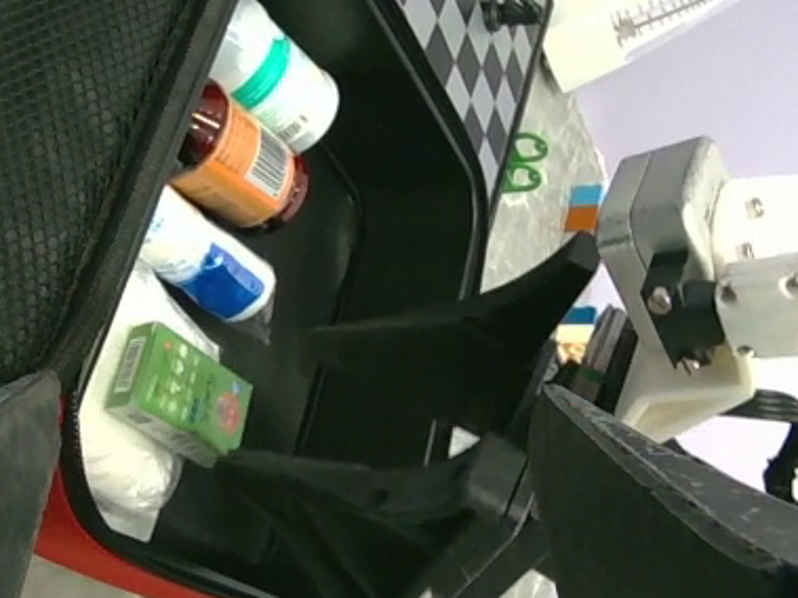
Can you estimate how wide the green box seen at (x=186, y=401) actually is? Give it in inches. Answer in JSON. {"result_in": 1.5}
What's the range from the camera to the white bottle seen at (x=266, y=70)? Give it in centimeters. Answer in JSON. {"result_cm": 34.4}
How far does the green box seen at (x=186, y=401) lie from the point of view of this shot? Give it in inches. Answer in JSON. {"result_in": 12.2}
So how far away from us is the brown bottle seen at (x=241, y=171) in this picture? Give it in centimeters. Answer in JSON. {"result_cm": 33.0}
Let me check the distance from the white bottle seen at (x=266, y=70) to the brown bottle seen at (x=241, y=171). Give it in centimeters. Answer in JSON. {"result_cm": 4.8}
